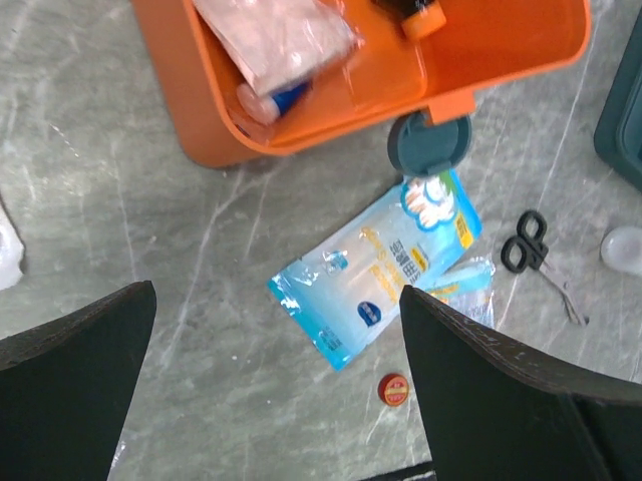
Could you tell me how far to the left or right the white bottle at pixel column 639, row 255 is from the fingers?
Answer: Right 34.0cm
The gripper must shift which way to line up with the blue packet at pixel column 393, row 250, left or right?
Answer: Right
Along the gripper's pointing direction, would the white bottle at pixel column 639, row 255 lie beyond a 13cm advance?
Answer: Yes
